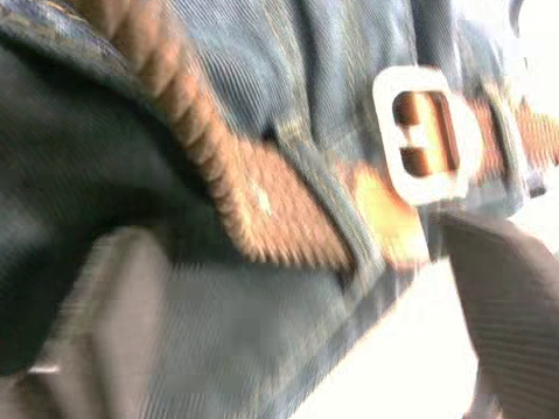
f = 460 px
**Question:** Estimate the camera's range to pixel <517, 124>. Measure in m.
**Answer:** 0.220 m

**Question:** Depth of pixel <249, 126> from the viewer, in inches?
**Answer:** 4.5 in

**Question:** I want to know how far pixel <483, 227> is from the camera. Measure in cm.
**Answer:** 8.6 cm

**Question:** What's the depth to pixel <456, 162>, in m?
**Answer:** 0.168 m

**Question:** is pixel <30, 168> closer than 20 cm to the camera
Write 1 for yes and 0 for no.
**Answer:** 1

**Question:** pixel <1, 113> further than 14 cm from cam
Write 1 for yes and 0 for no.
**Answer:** 0

